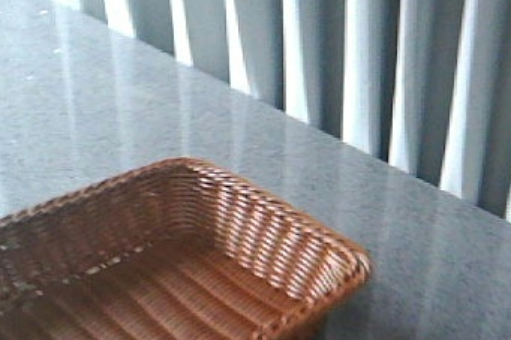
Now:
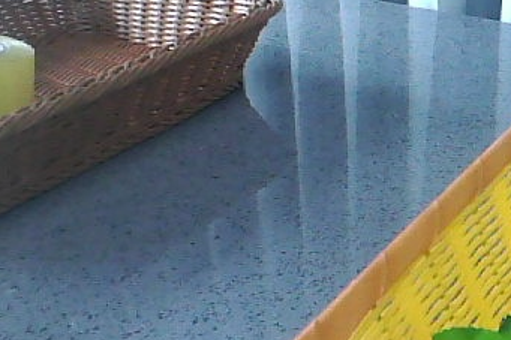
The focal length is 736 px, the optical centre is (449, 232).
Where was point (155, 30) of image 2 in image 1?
[248, 251]
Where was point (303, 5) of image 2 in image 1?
[399, 206]
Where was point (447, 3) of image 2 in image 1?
out of view
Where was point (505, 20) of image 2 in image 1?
out of view
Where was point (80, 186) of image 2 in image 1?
out of view
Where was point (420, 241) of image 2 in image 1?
out of view
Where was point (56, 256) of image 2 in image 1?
out of view
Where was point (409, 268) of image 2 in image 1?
out of view
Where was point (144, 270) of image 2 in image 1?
out of view
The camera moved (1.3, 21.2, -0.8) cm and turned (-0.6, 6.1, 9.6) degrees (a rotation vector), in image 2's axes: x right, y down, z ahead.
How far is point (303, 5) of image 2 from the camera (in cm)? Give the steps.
Same point in image 1: (399, 206)
Lens distortion: small
Without the rotation = (399, 206) rotated by (0.6, -6.1, -9.6) degrees = (315, 213)
Shift in y = 213 - 5 = 208 px
Pixels from centre = 213 - 232 = -19 px
Depth = (focal length * move down - pixels from centre * move ahead) / shift = (736 * 21.2 - (-19) * (-0.8)) / 208 = (15603.2 - 15.2) / 208 = 15588 / 208 = 74.9 cm
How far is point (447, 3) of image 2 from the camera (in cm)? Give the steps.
Same point in image 1: out of view, so can't triangulate
Depth: about 75.5 cm
